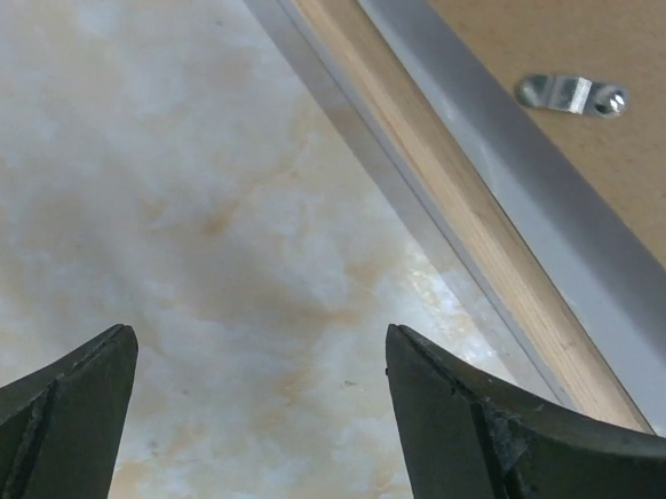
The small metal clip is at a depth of 16.3 centimeters.
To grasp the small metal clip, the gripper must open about 1.2 centimeters.
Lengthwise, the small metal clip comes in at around 3.5 centimeters.
